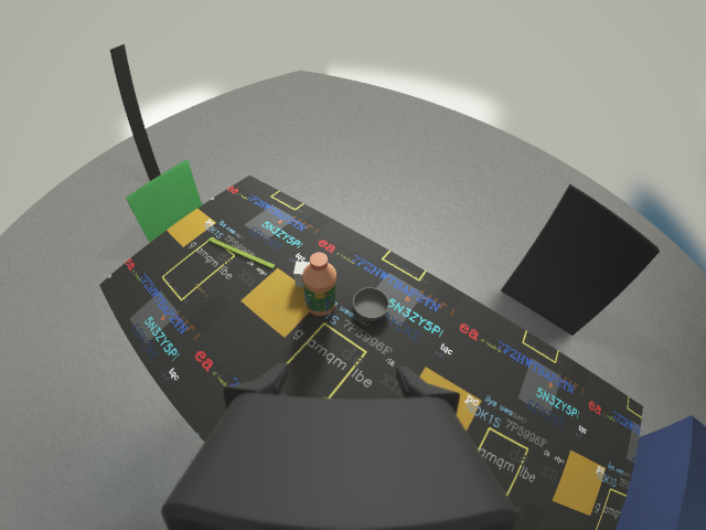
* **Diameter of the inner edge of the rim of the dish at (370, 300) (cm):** 7
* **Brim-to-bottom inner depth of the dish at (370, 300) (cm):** 2
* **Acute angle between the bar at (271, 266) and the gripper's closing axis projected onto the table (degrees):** 23
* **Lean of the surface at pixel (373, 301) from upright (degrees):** 89
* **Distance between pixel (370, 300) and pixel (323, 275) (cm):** 14
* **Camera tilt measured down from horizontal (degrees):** 50
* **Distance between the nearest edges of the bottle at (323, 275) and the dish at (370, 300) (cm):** 3
